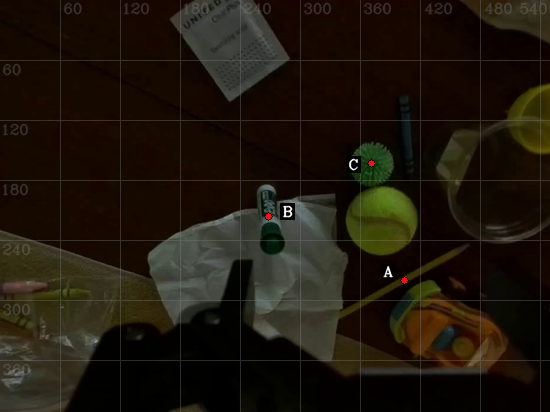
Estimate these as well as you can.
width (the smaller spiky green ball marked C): 4.0 cm
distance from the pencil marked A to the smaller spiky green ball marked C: 14.7 cm
